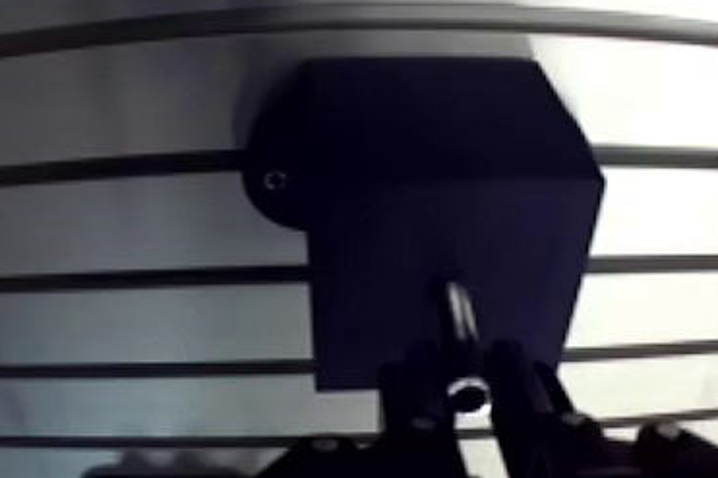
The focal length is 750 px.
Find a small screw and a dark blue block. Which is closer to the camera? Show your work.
Small screw: pixel (273, 179), depth ≈ 24.1 cm
Dark blue block: pixel (436, 159), depth ≈ 17.9 cm
Compare the depths: 17.9 < 24.1
Closer to the camera: dark blue block
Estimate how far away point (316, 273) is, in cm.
19.0
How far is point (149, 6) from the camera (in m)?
0.212
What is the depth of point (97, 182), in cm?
25.3
